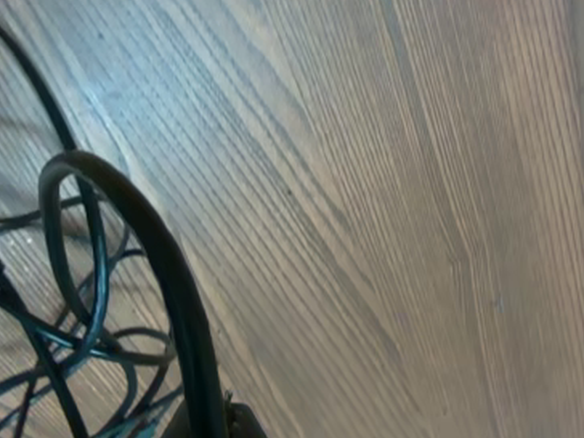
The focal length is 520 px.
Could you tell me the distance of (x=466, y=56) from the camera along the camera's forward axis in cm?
43.5

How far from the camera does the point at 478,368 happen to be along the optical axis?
0.599m

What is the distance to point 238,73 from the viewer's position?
342 millimetres

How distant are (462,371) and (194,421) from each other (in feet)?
1.859

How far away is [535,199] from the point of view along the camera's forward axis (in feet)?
1.772

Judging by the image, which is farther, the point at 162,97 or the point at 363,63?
the point at 363,63

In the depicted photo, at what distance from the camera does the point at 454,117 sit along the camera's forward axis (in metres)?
0.451

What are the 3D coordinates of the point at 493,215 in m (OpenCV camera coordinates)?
(0.186, -0.002, 0.518)

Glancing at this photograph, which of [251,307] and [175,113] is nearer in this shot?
[175,113]

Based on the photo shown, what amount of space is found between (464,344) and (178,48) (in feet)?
1.395

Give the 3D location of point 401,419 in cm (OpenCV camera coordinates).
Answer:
(11.6, 21.5, 56.6)

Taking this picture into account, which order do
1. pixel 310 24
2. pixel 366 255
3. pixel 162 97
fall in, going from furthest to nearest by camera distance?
pixel 366 255 → pixel 310 24 → pixel 162 97

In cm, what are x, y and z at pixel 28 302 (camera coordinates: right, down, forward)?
(-17.4, 5.5, 32.2)

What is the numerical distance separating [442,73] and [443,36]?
2.7cm

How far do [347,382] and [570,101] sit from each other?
33.0 centimetres

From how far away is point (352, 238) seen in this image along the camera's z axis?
0.441 meters

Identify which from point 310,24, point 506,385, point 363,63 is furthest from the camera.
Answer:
point 506,385

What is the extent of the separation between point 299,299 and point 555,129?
0.954 feet

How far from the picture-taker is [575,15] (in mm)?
477

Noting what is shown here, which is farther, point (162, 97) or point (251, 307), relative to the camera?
point (251, 307)

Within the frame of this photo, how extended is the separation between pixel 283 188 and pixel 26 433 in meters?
0.262

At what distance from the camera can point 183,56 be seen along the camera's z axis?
1.054 ft

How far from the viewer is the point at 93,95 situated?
301 mm
